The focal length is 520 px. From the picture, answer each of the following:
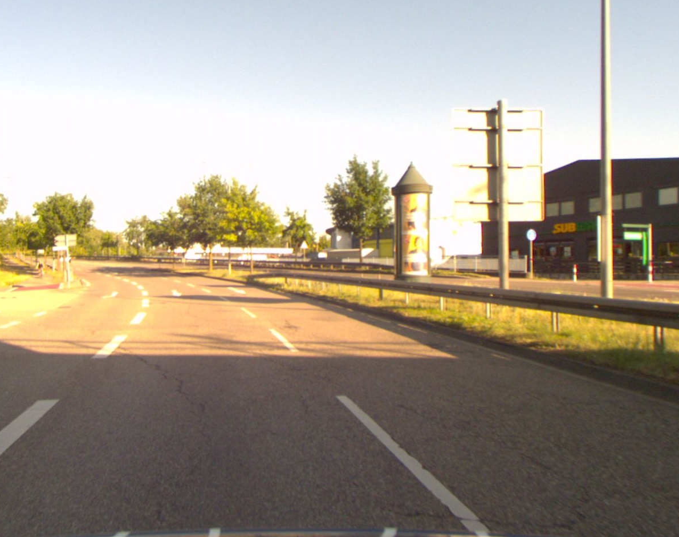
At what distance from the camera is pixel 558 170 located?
4445 centimetres

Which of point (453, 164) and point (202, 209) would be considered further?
point (202, 209)

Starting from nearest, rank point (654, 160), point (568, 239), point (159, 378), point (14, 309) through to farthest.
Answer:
point (159, 378), point (14, 309), point (654, 160), point (568, 239)

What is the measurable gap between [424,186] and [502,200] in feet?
27.4

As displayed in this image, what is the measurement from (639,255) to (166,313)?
109ft

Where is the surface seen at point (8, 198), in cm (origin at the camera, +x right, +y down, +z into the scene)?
(-3266, -693, 4519)

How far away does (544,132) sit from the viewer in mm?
15768

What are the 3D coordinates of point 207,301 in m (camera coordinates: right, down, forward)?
(-5.71, 1.39, 21.33)

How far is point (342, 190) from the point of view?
4786 cm

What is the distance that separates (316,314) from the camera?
15.6 metres

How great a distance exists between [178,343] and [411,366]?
4.86 meters

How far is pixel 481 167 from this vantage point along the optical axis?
1520 centimetres

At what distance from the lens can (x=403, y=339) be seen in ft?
35.8

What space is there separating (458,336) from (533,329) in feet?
3.95

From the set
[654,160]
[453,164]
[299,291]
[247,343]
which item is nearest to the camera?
[247,343]

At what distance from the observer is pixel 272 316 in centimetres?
1542

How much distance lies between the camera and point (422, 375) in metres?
7.70

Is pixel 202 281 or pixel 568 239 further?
pixel 568 239

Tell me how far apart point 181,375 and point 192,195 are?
45736 millimetres

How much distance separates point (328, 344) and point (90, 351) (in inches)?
185

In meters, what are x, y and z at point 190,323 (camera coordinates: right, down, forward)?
(-4.23, 1.55, 13.91)

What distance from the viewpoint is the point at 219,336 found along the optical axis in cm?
1132

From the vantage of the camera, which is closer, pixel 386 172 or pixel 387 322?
pixel 387 322
